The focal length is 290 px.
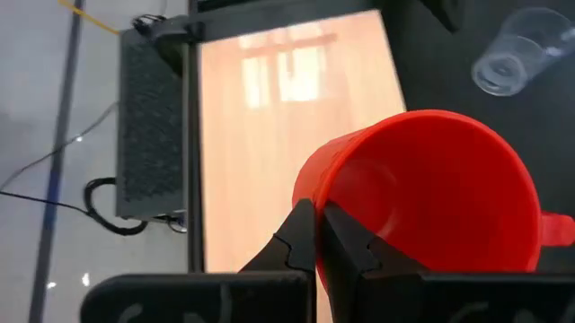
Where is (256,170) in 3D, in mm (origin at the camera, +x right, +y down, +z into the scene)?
(-31, 6, 272)

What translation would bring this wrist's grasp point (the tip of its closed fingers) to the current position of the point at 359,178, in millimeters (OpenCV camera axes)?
(29, -11, 54)

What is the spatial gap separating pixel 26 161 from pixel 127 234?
86.9 centimetres

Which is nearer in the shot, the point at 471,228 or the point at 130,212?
the point at 471,228

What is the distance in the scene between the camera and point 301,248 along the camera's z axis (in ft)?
0.221

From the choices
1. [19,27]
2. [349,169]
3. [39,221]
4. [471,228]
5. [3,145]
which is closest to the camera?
[471,228]

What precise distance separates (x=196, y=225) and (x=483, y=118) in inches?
16.85

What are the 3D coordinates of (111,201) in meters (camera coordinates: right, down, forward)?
(-0.772, 0.160, 1.251)

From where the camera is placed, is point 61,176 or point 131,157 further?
point 61,176

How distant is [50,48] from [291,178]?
84.12 inches

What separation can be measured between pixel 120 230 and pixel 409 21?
1180 millimetres

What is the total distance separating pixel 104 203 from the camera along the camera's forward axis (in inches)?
48.62

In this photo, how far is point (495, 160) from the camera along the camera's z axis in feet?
0.384

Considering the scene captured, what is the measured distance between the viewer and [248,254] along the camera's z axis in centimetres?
25.1

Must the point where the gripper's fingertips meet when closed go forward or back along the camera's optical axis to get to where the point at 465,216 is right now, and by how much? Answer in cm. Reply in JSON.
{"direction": "forward", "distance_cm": 2.7}

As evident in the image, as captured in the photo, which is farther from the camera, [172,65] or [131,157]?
[131,157]

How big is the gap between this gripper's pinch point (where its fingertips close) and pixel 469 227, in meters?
0.079

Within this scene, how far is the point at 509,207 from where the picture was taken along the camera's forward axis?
0.119 meters

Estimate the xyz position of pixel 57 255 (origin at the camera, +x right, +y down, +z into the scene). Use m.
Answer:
(-1.086, 0.424, 1.341)

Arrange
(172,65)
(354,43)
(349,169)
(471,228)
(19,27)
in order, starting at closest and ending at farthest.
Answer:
(471,228)
(349,169)
(354,43)
(172,65)
(19,27)

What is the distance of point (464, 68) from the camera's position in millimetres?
424

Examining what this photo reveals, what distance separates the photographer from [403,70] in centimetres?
43.8

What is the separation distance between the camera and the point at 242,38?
0.317m

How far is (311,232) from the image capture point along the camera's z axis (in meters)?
0.076

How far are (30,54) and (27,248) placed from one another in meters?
1.152

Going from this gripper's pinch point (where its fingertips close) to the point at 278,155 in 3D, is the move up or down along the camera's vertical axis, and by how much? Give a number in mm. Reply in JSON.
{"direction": "up", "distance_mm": 27}
